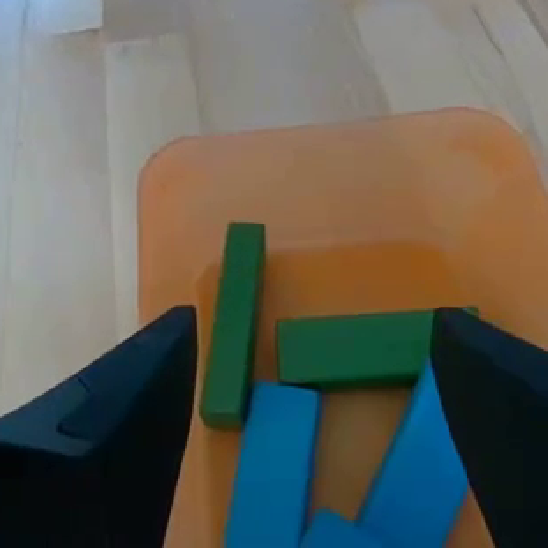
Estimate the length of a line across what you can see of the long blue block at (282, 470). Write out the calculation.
Physical size ≈ 2.3 cm
Edges: (239, 463), (310, 475)
Apparent size = sqrt((310 - 239)^2 + (475 - 463)^2) = 72 px
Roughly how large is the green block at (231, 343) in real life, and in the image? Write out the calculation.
Physical size ≈ 7.7 cm
Edges: (220, 426), (249, 224)
Apparent size = sqrt((249 - 220)^2 + (426 - 224)^2) = 204 px
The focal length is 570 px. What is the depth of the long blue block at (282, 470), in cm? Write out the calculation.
Distance from the camera = focal length * physical size / apparent size = 570 * 2.3 / 72 = 18.2 cm
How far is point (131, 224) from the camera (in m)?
0.257
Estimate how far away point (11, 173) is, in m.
0.276
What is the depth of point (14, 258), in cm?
25.1
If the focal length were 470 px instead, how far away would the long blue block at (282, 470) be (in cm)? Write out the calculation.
Distance from the camera = focal length * physical size / apparent size = 470 * 2.3 / 72 = 15.0 cm
